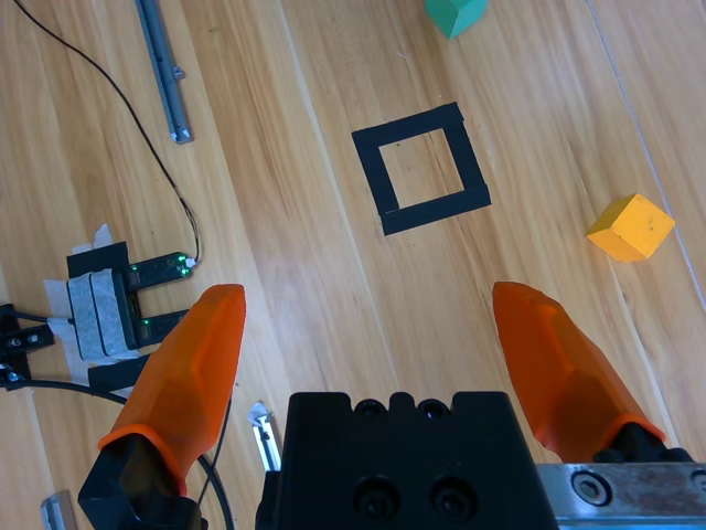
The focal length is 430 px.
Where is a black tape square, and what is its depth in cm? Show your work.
Pixel: (407, 123)
Edge pixels: (370, 185), (473, 151)
Size in pixels = sqrt((473 - 370)**2 + (185 - 151)**2) = 108 px
Real size ~ 10.1 cm
Depth = focal length * real size / size in pixels = 430 * 10.1 / 108 = 40.2 cm
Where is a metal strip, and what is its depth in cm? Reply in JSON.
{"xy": [161, 66], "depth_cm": 39.3}
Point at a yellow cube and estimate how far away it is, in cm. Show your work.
Pixel: (630, 226)
Edge pixels: (610, 254), (652, 202)
Size in pixels = sqrt((652 - 610)**2 + (254 - 202)**2) = 67 px
Real size ~ 5.3 cm
Depth = focal length * real size / size in pixels = 430 * 5.3 / 67 = 34.0 cm
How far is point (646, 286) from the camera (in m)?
0.387
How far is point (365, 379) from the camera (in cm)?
38.3
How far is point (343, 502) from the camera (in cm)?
6.5
